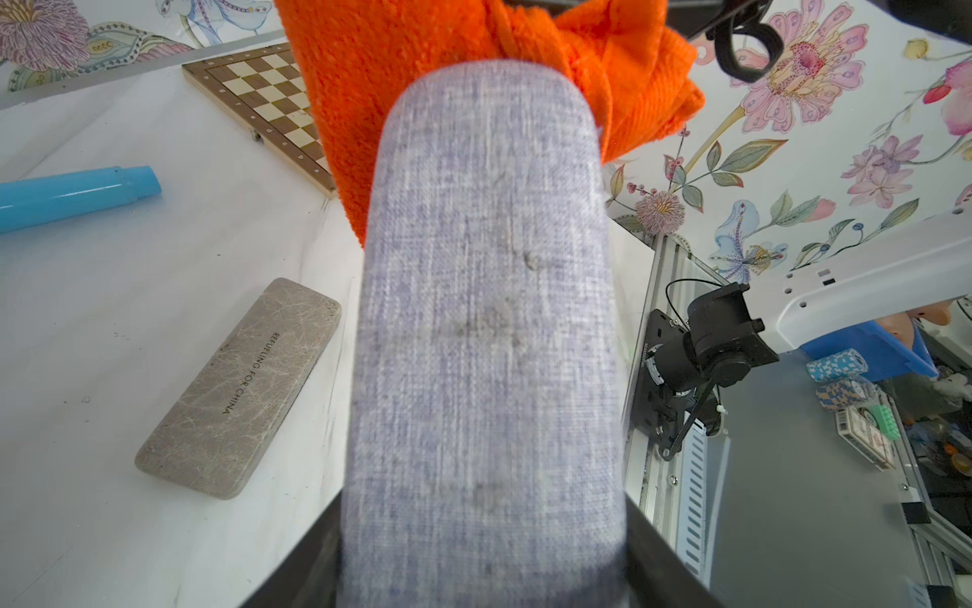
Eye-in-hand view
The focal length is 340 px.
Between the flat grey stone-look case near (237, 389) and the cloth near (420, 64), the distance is twenty-seven centimetres.
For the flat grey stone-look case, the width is seven centimetres.
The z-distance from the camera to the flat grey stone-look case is twenty-six centimetres.
